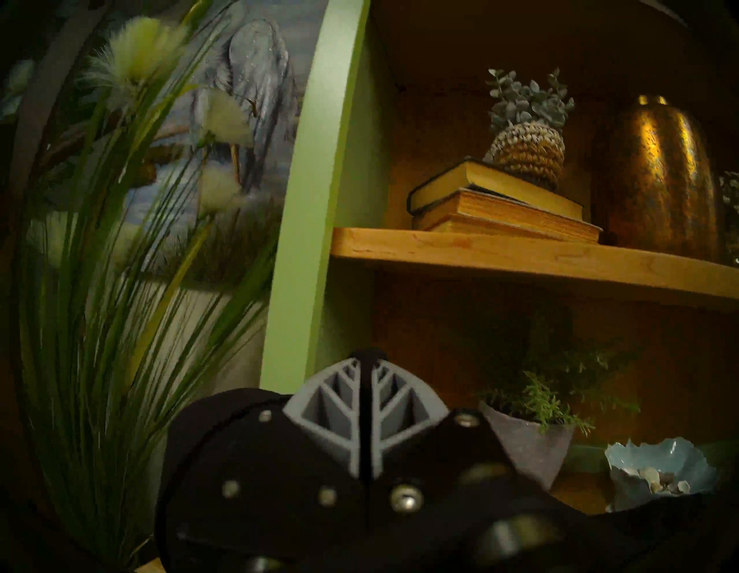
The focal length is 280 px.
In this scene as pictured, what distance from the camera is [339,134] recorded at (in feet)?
0.87

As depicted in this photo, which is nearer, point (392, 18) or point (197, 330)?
point (392, 18)

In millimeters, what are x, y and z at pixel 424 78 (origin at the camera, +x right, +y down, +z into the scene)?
(115, -397, 497)

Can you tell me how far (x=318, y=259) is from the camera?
26.3 cm

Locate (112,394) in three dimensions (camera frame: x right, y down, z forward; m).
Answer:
(-0.523, 0.229, 0.487)

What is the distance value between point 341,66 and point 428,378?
0.49 m

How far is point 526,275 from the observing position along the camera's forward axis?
24.5 cm

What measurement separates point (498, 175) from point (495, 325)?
20.4 centimetres

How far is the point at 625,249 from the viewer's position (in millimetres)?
200

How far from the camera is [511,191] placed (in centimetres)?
29.0

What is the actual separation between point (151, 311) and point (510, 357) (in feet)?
2.25

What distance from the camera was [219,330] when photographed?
543 mm

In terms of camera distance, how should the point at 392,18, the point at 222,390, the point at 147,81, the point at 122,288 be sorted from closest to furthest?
the point at 147,81, the point at 392,18, the point at 122,288, the point at 222,390

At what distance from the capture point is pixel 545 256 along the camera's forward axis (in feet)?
0.72

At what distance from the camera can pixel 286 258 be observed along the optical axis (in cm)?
27.3

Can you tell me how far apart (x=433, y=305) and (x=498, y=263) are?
287 mm

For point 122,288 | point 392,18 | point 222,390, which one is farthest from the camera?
point 222,390

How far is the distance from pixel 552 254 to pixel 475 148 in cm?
37.4

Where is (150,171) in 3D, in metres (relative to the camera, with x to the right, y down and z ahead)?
(-0.674, -0.354, 0.784)

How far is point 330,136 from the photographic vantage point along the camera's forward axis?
268 mm

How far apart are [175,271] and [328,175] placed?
1.580ft

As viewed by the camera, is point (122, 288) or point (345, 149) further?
point (122, 288)

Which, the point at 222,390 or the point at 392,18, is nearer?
the point at 392,18
